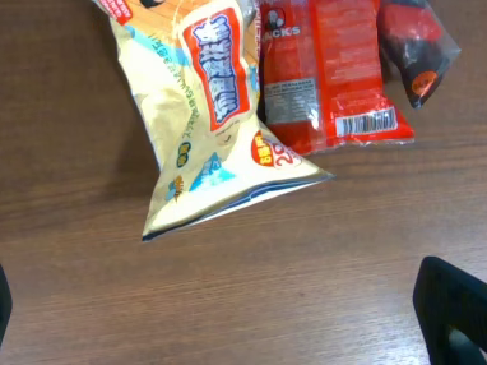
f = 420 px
Seen from the camera, would moving rightward make the gripper's sideways miss of the packet at <420, 46> worse?

No

If the gripper pulled the packet at <420, 46> sideways toward itself, which way would the packet at <420, 46> slide, right or left, from the camera's view?

Left

